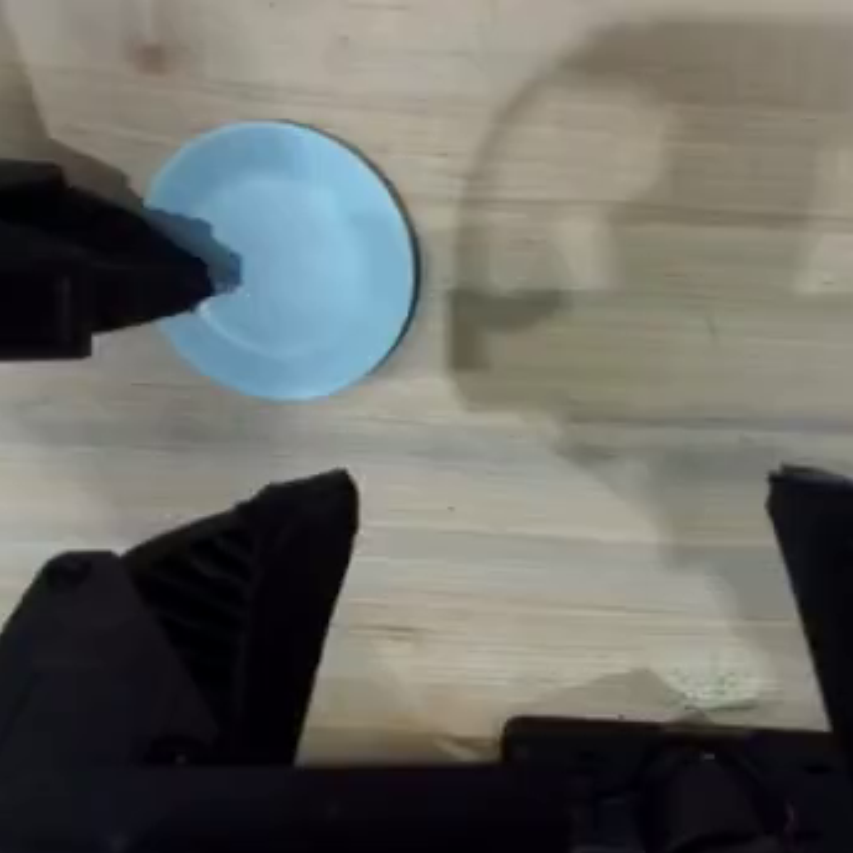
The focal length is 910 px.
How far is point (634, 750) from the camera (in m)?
0.44
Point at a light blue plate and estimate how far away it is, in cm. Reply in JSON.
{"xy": [295, 332], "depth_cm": 38.6}
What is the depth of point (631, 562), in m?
0.42
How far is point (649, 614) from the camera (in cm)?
42.9
